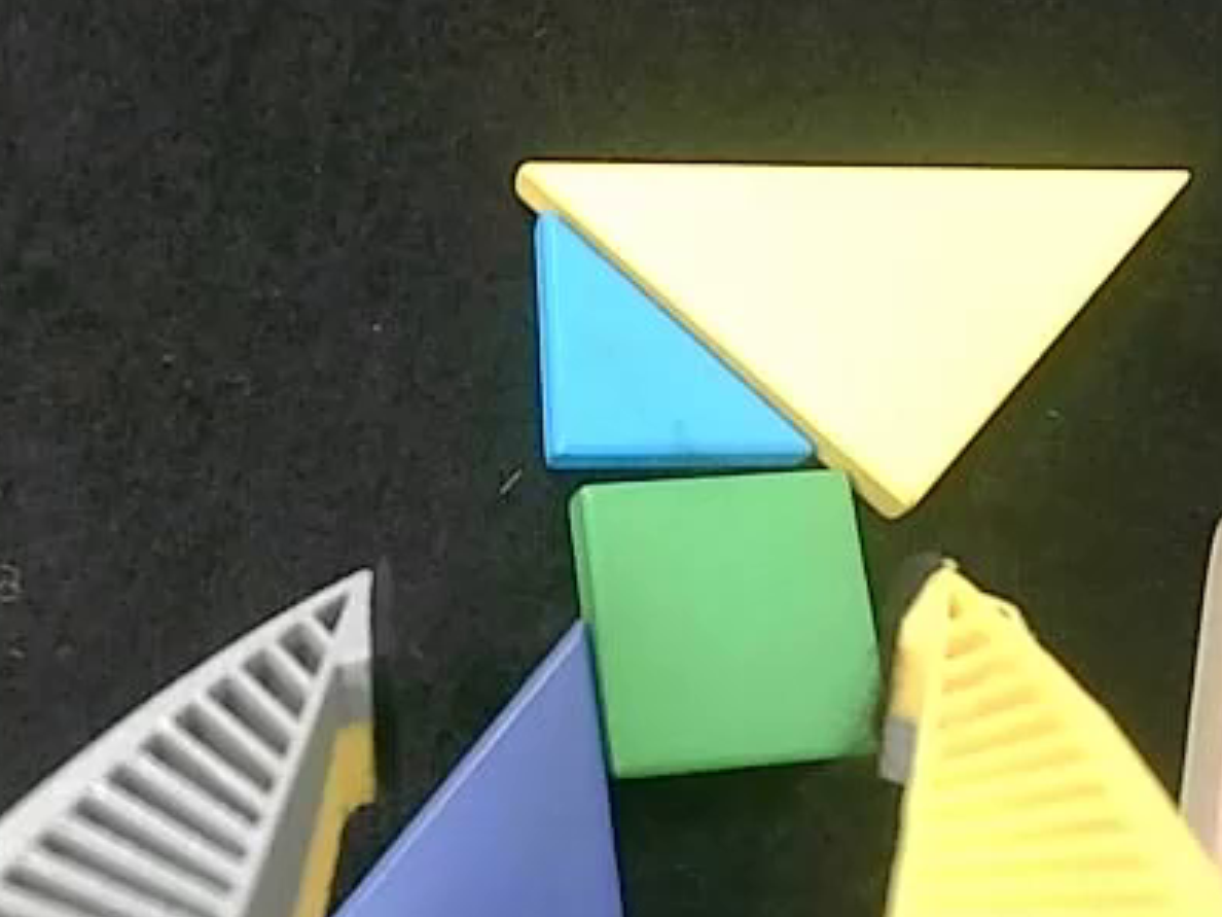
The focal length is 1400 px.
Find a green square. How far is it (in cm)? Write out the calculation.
Position in the image: (723, 625)
Edge pixels: (714, 475), (741, 767)
Size in the image = √((741 - 714)² + (767 - 475)²) = 293 px
Real size ≈ 3.5 cm
Depth = focal length × real size / size in the image = 1400 × 3.5 / 293 = 16.7 cm
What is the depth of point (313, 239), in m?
0.193
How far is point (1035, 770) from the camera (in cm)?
10.5
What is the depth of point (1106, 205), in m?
0.198
